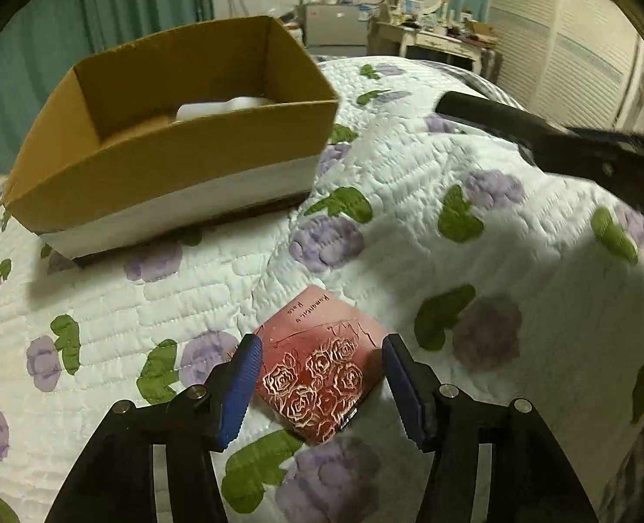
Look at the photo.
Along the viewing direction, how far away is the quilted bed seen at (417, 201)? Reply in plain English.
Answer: 18.5 cm from the camera.
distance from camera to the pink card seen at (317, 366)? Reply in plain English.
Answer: Roughly 11.6 cm from the viewpoint.
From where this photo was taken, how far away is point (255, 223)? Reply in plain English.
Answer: That's 19.6 cm.
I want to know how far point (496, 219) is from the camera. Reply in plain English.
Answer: I'd estimate 14.4 cm.
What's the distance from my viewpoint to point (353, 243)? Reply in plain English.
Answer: It's roughly 17.7 cm from the lens.
